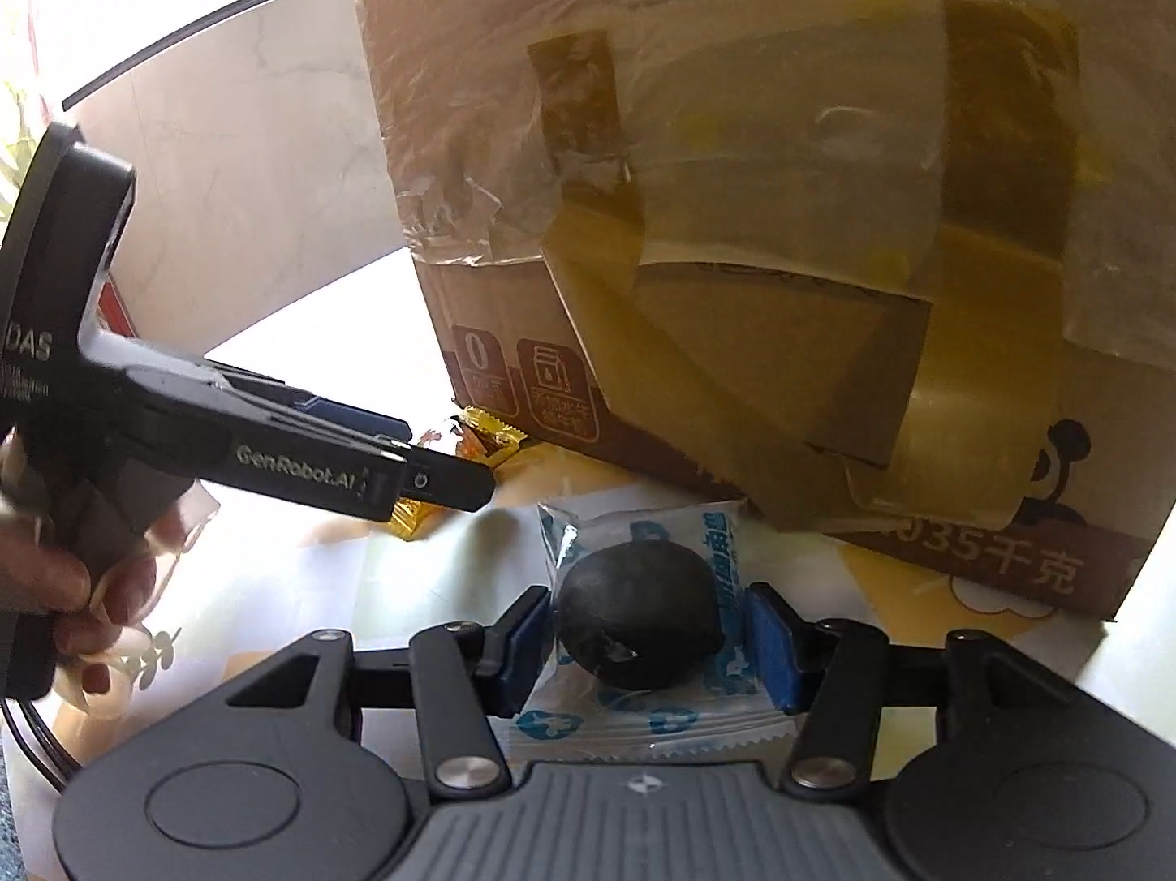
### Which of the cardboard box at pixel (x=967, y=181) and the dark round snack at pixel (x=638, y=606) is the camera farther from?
the dark round snack

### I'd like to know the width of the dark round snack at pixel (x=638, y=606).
approx. 37 mm

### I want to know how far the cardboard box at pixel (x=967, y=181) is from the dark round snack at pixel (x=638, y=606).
approx. 114 mm

